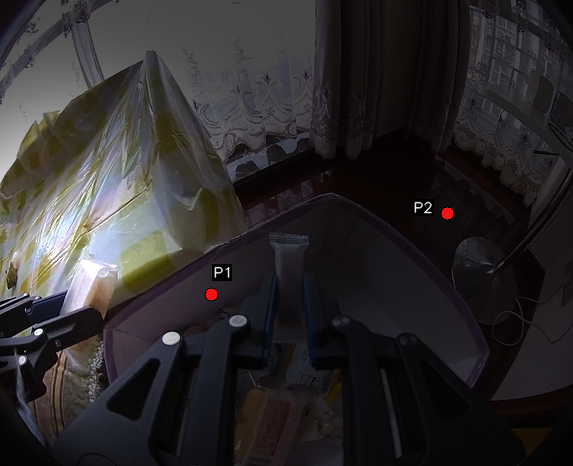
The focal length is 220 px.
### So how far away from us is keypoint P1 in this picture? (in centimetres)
Around 23.6 centimeters.

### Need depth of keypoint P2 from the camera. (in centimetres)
Around 100.4 centimeters.

